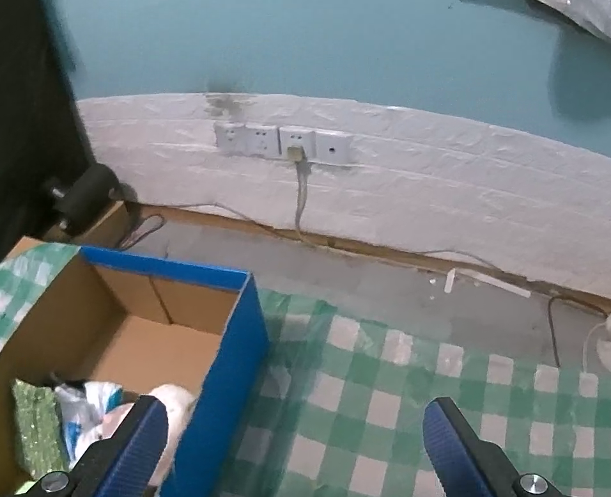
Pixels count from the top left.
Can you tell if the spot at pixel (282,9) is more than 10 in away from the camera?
yes
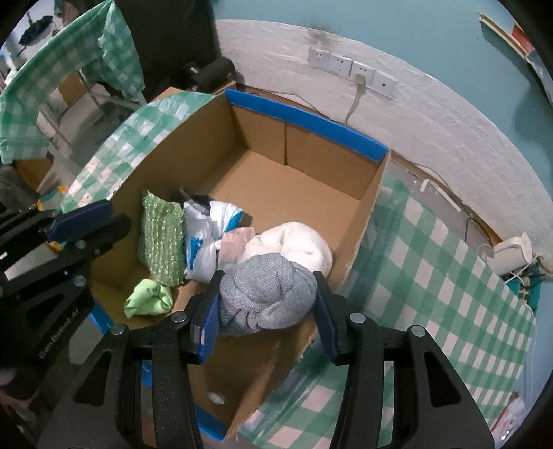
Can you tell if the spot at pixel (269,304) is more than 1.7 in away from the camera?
yes
